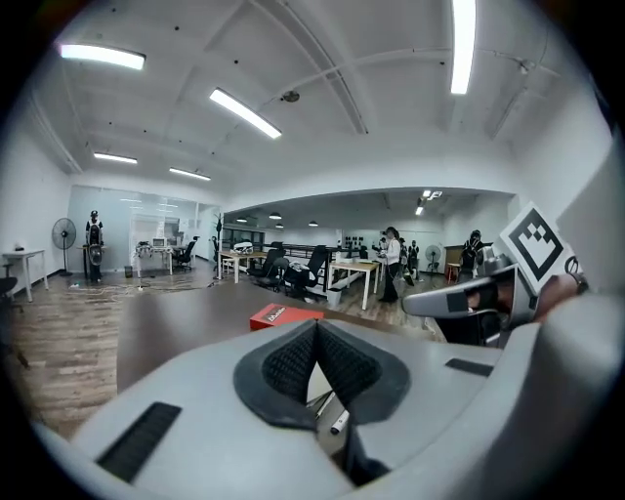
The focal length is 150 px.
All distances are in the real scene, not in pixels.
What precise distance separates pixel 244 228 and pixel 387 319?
5.568 m

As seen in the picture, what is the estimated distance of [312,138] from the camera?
2.824 m

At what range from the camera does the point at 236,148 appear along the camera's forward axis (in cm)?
321.1

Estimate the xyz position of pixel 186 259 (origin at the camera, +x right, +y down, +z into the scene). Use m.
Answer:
(-3.722, 0.303, 3.529)

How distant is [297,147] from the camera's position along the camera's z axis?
310.1 centimetres

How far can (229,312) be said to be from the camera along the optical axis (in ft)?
1.893

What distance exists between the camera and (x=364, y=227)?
210.54 inches

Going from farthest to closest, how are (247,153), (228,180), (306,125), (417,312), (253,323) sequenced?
(228,180) > (247,153) > (306,125) > (253,323) > (417,312)

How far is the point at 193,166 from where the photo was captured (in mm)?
3595

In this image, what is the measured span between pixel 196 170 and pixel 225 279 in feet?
12.139

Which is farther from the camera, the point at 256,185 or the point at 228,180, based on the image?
the point at 228,180

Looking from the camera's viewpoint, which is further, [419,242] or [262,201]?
[419,242]

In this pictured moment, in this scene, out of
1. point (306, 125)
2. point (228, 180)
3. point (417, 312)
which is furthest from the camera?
point (228, 180)

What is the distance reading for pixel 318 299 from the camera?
2.648 metres

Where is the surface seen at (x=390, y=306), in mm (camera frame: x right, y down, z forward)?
(1470, 1093, 2517)

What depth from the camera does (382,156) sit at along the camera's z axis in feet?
7.284

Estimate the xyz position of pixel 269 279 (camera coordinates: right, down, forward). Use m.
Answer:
(-0.764, 0.538, 2.474)

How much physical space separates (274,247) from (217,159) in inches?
131.76

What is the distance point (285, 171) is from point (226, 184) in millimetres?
2935

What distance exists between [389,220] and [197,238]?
664.4 cm

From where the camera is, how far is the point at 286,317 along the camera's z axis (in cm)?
52.1

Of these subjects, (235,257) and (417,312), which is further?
(235,257)

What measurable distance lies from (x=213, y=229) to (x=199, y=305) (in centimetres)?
538.6
